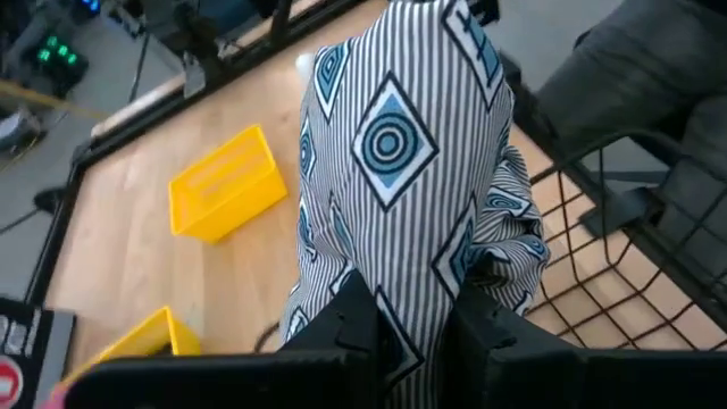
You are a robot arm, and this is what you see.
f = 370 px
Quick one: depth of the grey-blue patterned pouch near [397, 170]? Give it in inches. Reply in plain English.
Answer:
The camera sees the grey-blue patterned pouch near [397, 170] at a depth of 3.0 inches.
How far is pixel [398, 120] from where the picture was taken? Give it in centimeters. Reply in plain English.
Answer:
Pixel [398, 120] is at a depth of 7.5 centimeters.
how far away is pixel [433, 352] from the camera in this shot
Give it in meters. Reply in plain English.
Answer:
Pixel [433, 352] sits 0.079 meters from the camera.
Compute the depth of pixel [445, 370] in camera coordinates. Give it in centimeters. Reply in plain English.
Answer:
Pixel [445, 370] has a depth from the camera of 7.9 centimeters.
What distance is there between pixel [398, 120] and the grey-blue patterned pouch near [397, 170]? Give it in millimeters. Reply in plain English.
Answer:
The distance of pixel [398, 120] from the grey-blue patterned pouch near [397, 170] is about 10 millimeters.
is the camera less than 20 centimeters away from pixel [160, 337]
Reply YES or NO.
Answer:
NO
